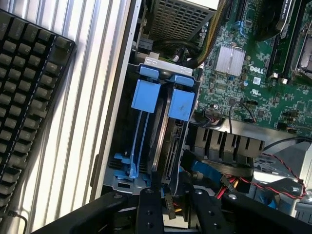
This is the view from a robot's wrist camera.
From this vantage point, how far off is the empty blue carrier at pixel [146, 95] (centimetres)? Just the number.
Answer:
17.1
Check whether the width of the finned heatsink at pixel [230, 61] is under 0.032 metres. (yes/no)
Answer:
no
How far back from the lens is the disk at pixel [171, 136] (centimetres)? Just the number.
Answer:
18.5
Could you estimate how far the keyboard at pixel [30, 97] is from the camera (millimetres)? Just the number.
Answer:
282
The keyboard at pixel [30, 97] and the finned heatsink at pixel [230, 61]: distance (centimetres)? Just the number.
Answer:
31.7
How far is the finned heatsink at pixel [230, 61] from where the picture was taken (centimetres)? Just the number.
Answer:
31.2
